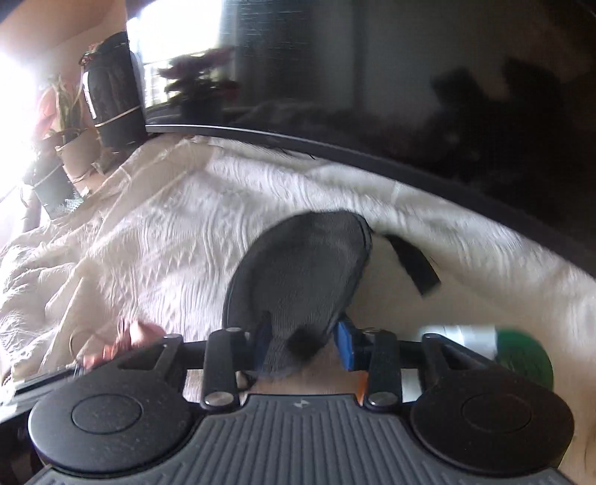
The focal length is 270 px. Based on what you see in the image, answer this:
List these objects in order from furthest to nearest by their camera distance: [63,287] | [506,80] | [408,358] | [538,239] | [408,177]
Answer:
[63,287], [408,177], [538,239], [506,80], [408,358]

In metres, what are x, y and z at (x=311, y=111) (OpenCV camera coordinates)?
(0.010, -0.137, 0.251)

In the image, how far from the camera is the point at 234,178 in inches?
12.12

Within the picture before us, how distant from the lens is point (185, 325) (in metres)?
0.22

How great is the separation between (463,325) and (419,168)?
5.19 inches

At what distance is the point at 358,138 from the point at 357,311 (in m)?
0.15

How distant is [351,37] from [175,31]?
11.74 inches

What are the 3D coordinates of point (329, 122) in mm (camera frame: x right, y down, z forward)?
(27, -122, 245)

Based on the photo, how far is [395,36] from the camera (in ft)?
0.50

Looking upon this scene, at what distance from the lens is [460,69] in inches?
5.48

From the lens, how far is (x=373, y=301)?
0.19 m

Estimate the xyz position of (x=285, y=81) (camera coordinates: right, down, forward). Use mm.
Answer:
(-16, -172, 247)

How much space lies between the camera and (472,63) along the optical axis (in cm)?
13.0

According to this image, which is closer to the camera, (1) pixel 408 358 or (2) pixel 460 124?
(1) pixel 408 358

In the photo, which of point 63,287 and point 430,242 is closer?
point 430,242

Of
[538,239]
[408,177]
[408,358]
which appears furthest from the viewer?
[408,177]

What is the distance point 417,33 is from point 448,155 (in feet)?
0.32

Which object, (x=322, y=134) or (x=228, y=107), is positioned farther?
(x=228, y=107)

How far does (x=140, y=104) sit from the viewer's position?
483 mm

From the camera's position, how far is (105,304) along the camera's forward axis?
26.1 centimetres

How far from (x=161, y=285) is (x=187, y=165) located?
0.19 m

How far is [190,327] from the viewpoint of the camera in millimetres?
220

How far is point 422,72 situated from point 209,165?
0.28 meters
